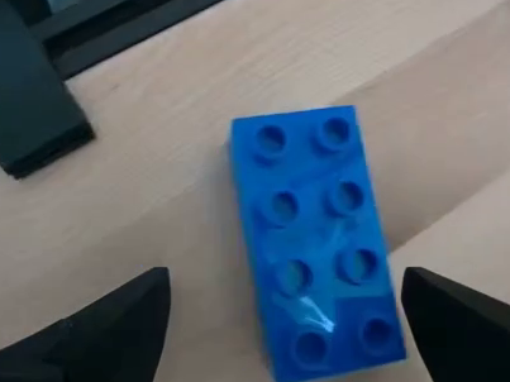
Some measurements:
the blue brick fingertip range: 2.3 cm
